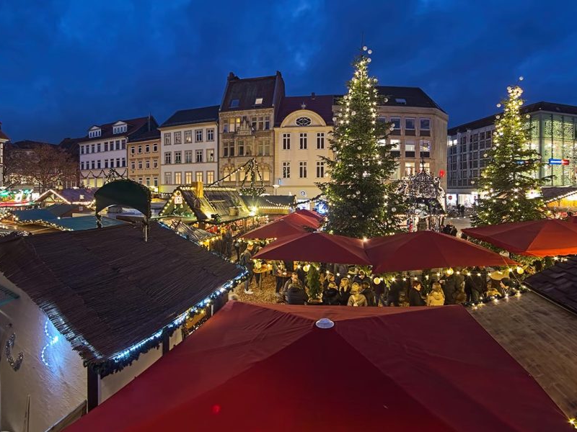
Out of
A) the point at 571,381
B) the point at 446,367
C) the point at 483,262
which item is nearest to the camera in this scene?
the point at 446,367

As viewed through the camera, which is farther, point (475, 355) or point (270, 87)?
point (270, 87)

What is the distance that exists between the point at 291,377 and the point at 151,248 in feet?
12.8

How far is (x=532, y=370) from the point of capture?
3649 mm

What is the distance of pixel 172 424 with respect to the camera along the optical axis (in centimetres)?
225

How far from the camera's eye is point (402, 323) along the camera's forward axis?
344 cm

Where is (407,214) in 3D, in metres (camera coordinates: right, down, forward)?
(5.81, -0.09, 18.00)

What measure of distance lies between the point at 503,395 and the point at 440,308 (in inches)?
60.7

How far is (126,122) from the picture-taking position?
5891 cm

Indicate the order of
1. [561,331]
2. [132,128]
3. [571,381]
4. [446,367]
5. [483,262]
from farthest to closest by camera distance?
[132,128], [483,262], [561,331], [571,381], [446,367]

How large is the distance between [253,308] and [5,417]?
3886 millimetres

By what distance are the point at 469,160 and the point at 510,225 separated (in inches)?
2487

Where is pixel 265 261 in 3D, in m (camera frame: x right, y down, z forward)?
(-0.89, 1.79, 14.51)

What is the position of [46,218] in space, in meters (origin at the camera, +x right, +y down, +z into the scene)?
(-10.51, 0.11, 16.28)

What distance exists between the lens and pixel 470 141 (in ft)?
224

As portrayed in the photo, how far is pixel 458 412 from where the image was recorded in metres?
2.21

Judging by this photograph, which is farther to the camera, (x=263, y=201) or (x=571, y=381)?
(x=263, y=201)

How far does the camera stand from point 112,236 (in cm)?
564

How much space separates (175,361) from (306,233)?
7530 mm

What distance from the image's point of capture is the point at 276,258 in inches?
363

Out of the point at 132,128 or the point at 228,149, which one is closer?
the point at 228,149

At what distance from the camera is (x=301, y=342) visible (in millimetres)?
2897

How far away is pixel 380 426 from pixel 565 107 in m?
73.7
